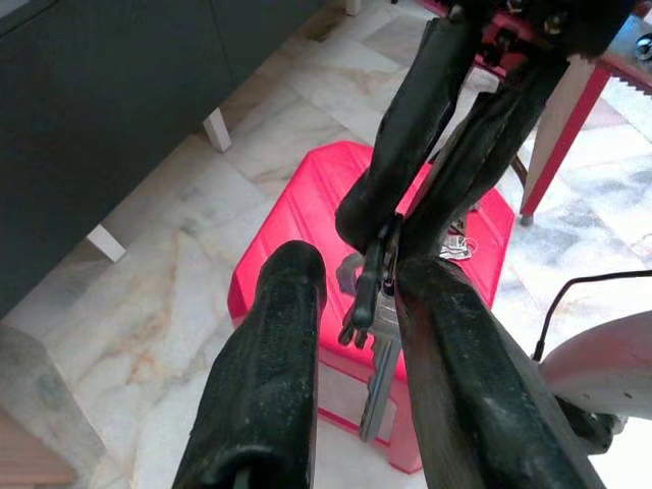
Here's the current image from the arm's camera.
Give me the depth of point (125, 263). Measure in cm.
94 centimetres.
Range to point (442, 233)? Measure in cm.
12 centimetres.
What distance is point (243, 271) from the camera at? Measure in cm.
44 centimetres.
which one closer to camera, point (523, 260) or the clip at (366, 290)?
The clip at (366, 290).
